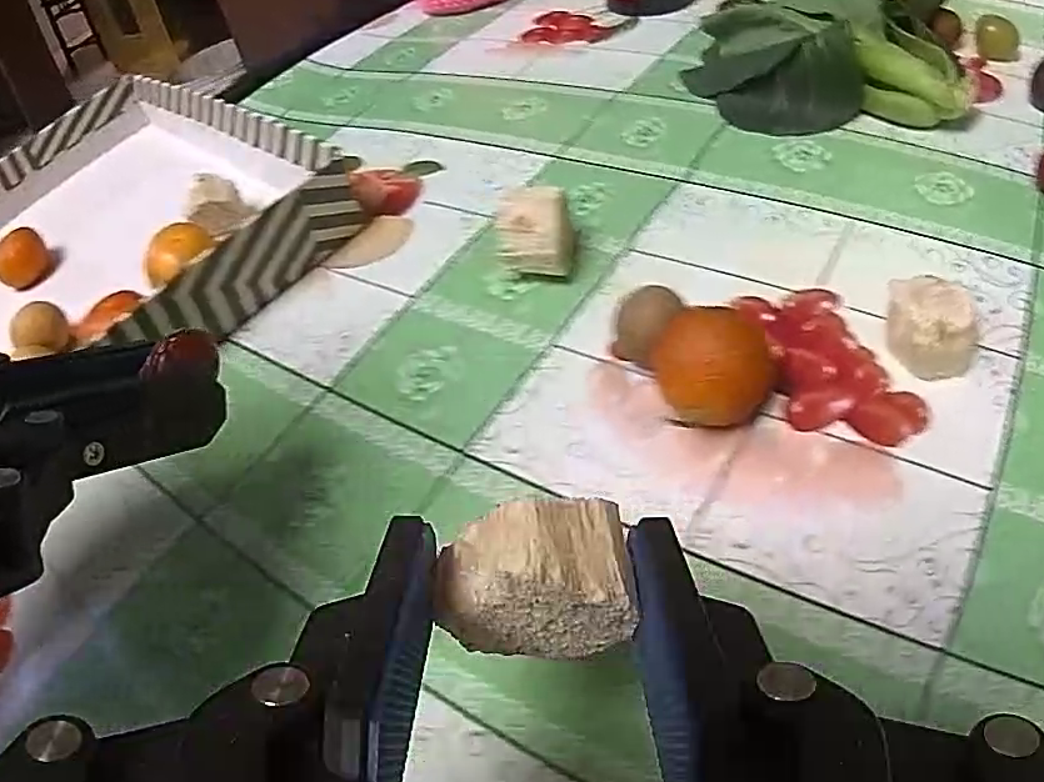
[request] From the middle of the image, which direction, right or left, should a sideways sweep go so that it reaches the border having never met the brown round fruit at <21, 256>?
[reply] right
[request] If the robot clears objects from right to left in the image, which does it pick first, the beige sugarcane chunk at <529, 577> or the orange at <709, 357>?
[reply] the orange
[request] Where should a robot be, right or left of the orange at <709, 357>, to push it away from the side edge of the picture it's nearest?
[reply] right
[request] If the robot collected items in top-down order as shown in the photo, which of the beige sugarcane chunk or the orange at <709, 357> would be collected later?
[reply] the beige sugarcane chunk
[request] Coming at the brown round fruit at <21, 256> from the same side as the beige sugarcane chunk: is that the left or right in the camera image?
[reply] right
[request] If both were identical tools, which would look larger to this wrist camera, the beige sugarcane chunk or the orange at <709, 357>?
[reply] the beige sugarcane chunk
